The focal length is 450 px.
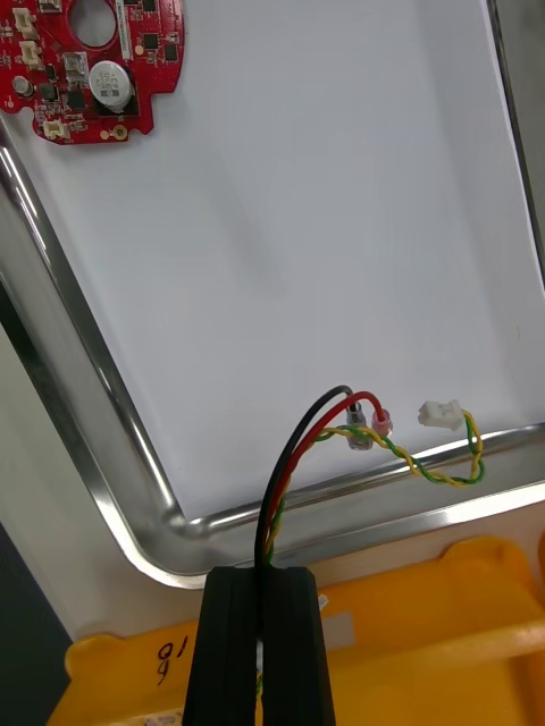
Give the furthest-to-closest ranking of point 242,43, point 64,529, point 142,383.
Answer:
point 64,529 > point 142,383 > point 242,43

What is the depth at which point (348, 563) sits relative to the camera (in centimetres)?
26.3

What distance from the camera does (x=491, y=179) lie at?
0.20 meters

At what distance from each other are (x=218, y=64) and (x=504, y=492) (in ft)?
0.76

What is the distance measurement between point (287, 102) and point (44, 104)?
0.10 metres

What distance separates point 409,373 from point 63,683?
30.8cm

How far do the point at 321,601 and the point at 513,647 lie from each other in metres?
0.10

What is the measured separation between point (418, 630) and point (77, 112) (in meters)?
0.28

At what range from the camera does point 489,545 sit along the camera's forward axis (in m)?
0.25

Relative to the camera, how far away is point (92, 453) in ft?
0.71

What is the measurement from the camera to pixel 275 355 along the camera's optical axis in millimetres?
226

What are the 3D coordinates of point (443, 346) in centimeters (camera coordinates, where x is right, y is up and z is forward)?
(8.9, 0.8, 21.9)

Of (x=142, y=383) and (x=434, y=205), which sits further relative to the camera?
(x=142, y=383)

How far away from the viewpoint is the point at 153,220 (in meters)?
0.21

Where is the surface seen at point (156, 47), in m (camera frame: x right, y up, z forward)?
(-0.045, 0.133, 0.186)

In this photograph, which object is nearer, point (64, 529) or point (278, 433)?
point (278, 433)

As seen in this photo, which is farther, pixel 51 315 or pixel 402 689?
pixel 402 689

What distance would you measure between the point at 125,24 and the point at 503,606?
30.6cm

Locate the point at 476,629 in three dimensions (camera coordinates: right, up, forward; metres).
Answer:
(0.095, -0.119, 0.198)

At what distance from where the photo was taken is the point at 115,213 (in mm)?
211

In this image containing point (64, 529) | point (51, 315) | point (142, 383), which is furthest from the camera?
point (64, 529)

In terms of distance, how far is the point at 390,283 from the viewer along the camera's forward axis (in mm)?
213

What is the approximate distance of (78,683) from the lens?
26.0 centimetres
